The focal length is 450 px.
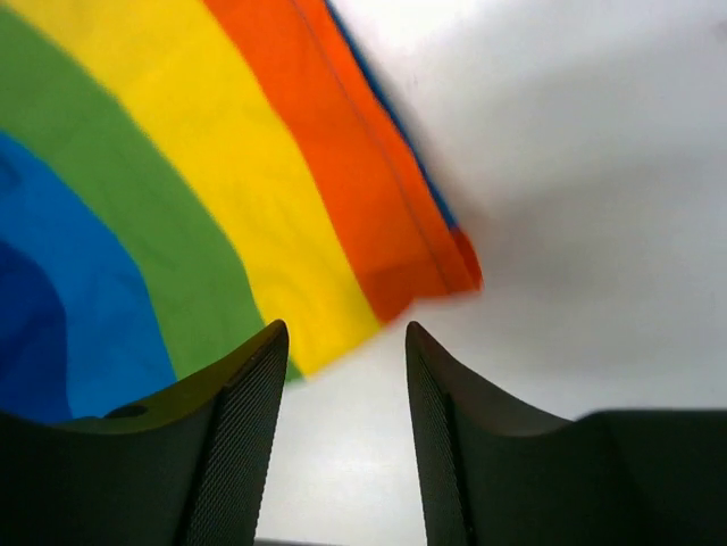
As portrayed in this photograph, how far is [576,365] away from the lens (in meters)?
0.209

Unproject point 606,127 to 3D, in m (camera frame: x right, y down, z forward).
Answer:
(0.085, -0.053, 0.154)

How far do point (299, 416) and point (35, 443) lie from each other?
27.0 cm

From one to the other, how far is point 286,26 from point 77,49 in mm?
107

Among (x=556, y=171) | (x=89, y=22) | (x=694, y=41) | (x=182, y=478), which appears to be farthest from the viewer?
(x=89, y=22)

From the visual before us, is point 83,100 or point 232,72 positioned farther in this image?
point 83,100

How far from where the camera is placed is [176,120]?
0.206 meters

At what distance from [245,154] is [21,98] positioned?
129 mm

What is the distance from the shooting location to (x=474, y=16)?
149 millimetres

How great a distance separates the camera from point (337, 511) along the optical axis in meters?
0.349

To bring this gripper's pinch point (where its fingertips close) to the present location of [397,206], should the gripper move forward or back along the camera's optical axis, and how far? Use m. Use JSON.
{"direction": "forward", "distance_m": 0.045}

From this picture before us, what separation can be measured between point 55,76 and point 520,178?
0.223m

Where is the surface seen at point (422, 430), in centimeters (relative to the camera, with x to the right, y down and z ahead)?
(1.4, 3.7, 11.0)

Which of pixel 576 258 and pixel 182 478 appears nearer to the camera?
pixel 182 478

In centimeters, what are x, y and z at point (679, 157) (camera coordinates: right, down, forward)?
(10.9, -4.2, 15.2)

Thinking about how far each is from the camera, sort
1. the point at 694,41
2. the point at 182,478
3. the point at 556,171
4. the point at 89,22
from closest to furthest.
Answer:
the point at 182,478 → the point at 694,41 → the point at 556,171 → the point at 89,22

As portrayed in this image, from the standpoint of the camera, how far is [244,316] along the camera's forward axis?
0.861ft

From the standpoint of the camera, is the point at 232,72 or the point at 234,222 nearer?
the point at 232,72

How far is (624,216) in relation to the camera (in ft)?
0.551

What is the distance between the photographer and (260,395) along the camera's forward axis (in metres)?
0.112

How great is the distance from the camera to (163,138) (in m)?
0.214

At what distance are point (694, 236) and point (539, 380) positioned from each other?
9.4cm

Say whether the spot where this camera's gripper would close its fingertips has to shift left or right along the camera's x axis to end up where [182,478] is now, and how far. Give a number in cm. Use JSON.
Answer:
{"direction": "left", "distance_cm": 2.0}

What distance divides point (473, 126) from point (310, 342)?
14.7cm

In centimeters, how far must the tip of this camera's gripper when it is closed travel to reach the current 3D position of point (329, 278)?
8.1

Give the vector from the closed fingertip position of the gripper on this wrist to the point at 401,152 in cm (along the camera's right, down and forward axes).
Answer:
(2.2, -6.8, 3.2)

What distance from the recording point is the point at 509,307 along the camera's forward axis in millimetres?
205
